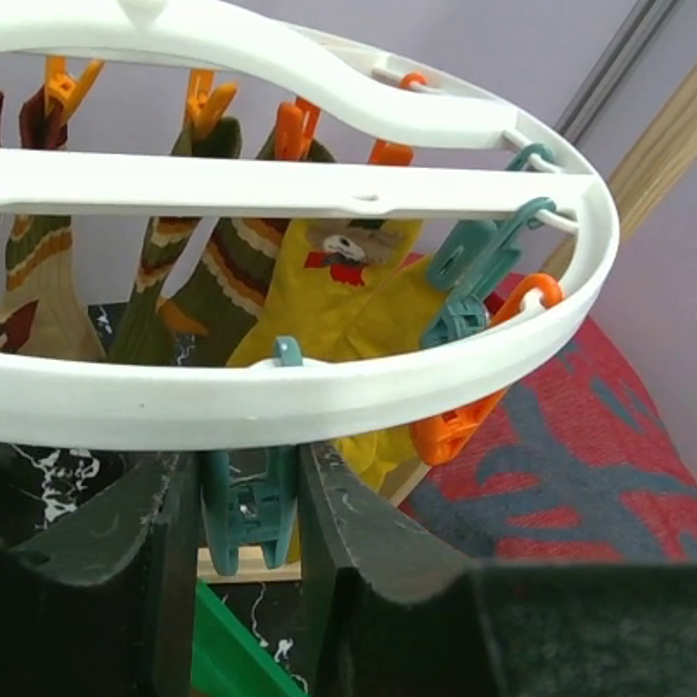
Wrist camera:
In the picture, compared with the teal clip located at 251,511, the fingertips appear higher.
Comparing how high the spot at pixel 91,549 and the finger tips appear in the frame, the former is lower.
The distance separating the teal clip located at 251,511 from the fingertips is 0.7 inches.
